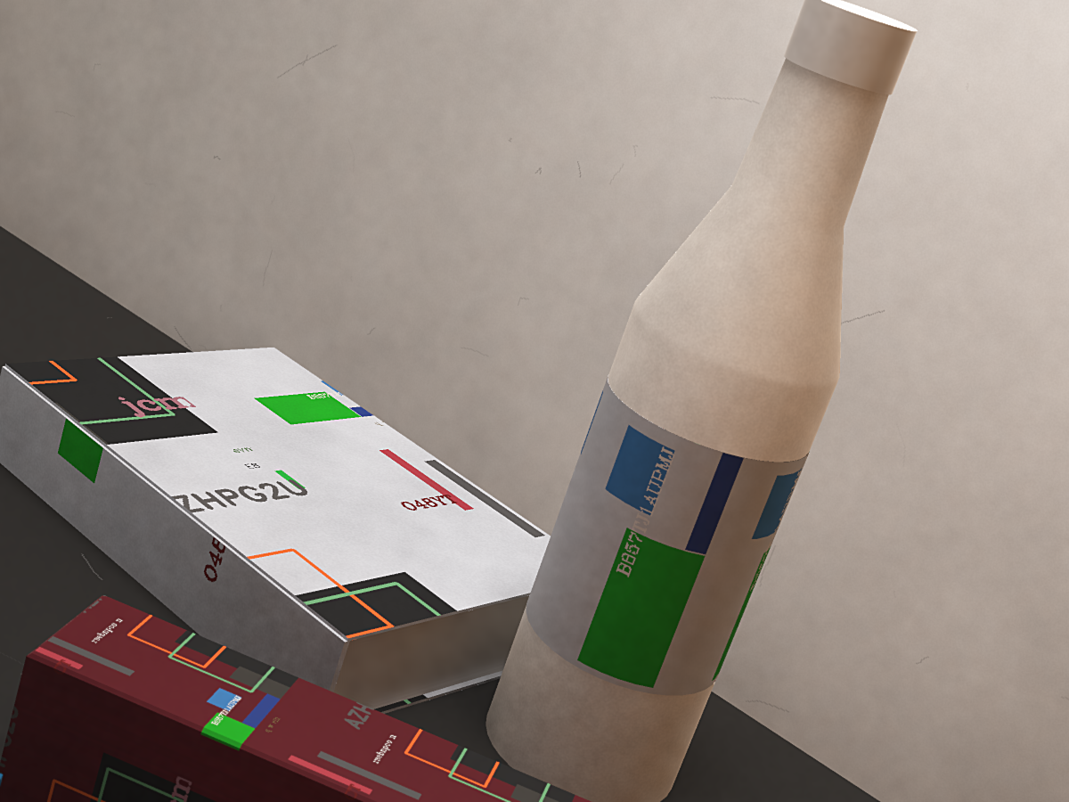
viewer distance to the bottle @ (x=699, y=437): 44 centimeters.
range delta the book @ (x=278, y=517) minus the point at (x=665, y=415): 7 centimeters.
the point at (x=550, y=541) compared to the point at (x=141, y=666), nearer: The point at (x=141, y=666).
depth reading for the point at (x=395, y=714): 50 centimeters.
distance camera to the point at (x=401, y=761): 39 centimeters.
closer to camera (the point at (x=1026, y=458) vs the point at (x=54, y=723)): The point at (x=54, y=723).
real distance the point at (x=54, y=723) to the book @ (x=278, y=517): 14 centimeters.
